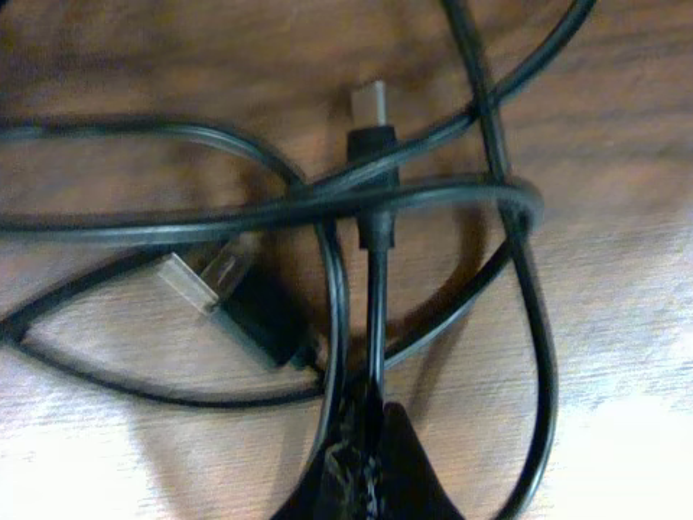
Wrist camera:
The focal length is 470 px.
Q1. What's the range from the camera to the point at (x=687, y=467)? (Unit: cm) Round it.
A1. The point at (x=687, y=467) is at a depth of 10 cm.

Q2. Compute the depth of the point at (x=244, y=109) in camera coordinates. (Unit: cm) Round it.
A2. The distance from the camera to the point at (x=244, y=109) is 9 cm.

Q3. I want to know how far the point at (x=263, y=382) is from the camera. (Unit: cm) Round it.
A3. The estimated depth of the point at (x=263, y=382) from the camera is 10 cm.

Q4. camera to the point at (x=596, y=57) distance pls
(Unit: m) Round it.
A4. The point at (x=596, y=57) is at a depth of 0.08 m.

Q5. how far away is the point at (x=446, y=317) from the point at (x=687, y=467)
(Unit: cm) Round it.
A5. distance from the point at (x=687, y=467) to the point at (x=446, y=317) is roughly 7 cm

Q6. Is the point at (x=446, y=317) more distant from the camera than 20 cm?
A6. no

